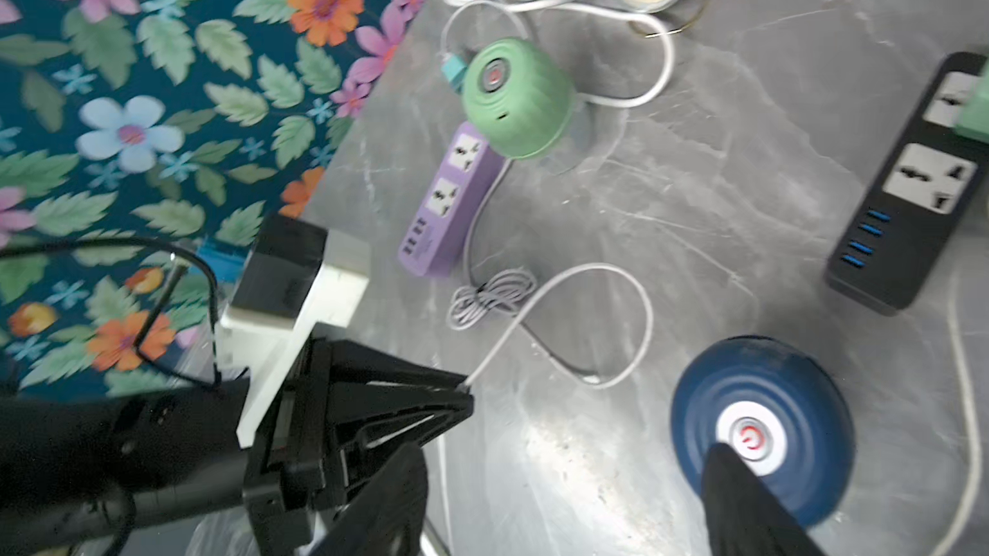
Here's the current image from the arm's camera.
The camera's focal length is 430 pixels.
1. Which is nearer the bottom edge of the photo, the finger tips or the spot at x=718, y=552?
the spot at x=718, y=552
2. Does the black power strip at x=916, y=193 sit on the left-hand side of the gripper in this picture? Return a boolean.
false
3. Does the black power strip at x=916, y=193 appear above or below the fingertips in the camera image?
above
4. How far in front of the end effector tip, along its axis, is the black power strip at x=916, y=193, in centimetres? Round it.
18
